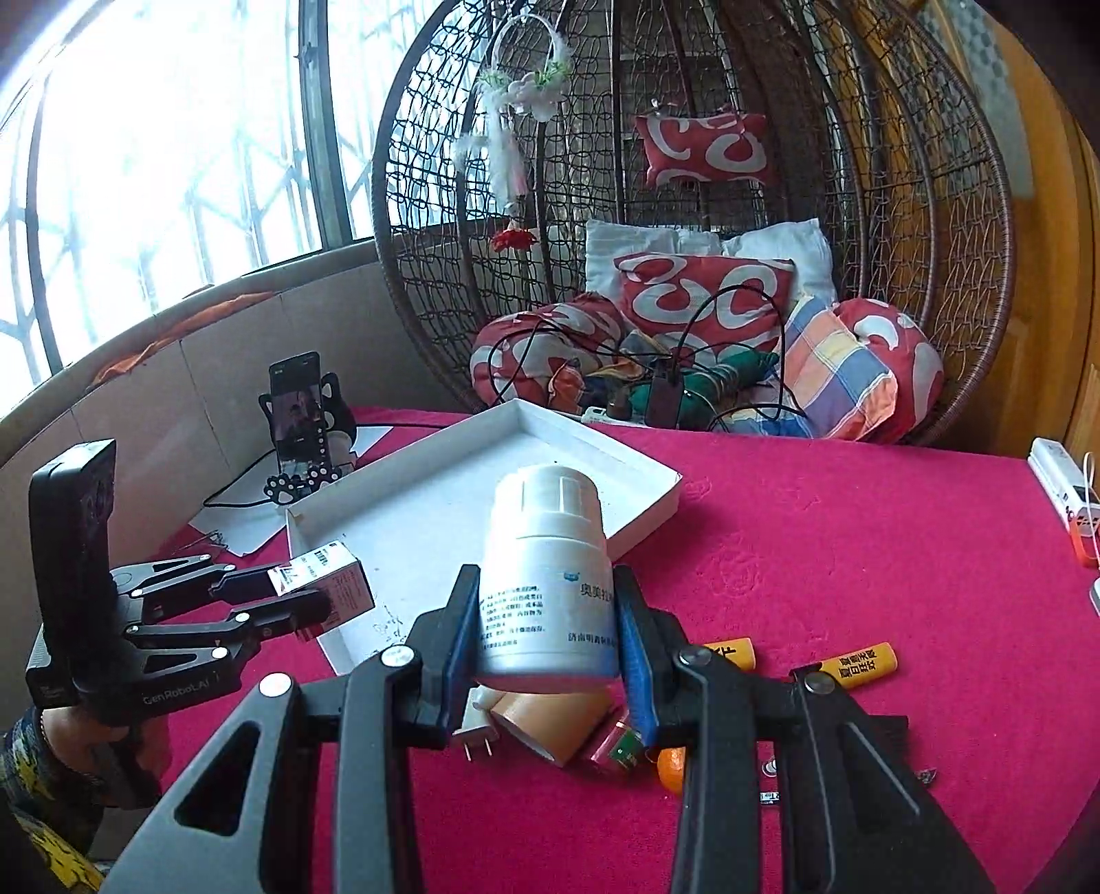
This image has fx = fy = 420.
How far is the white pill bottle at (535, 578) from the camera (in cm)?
10.5
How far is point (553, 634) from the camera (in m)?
0.088
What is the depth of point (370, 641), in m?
0.287
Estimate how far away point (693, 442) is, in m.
0.456
